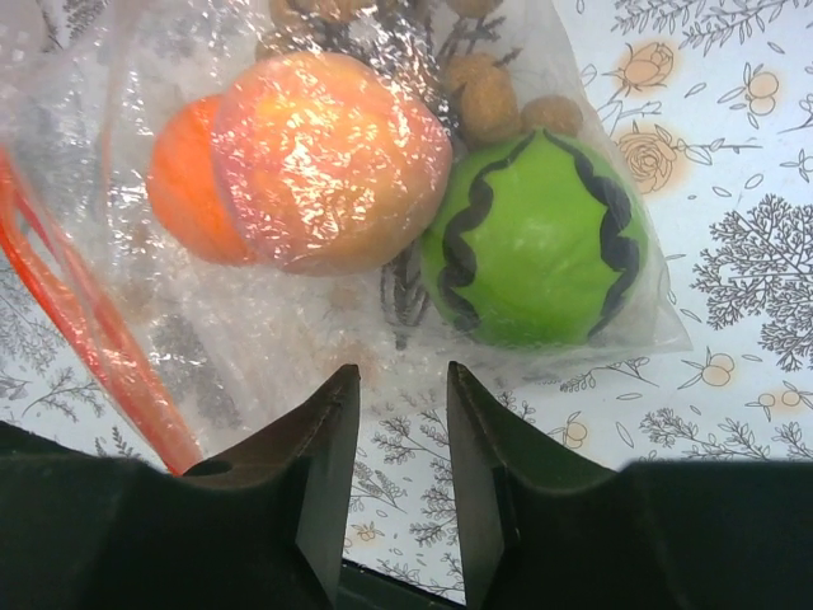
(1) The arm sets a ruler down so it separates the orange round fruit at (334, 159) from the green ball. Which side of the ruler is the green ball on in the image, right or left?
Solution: right
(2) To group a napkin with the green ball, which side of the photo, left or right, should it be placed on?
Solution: right
